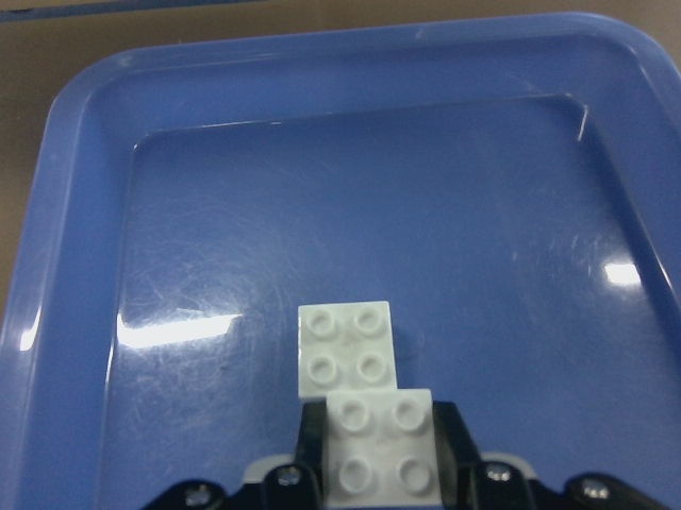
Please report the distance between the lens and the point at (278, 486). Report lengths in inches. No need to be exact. 4 inches.
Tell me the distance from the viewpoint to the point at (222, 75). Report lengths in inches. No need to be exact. 9 inches.
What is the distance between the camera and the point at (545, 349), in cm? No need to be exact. 18 centimeters.
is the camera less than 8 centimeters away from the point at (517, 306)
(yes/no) No.
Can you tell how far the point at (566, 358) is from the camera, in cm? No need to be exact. 18 centimeters.
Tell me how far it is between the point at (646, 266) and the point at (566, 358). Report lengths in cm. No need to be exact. 5 centimeters.
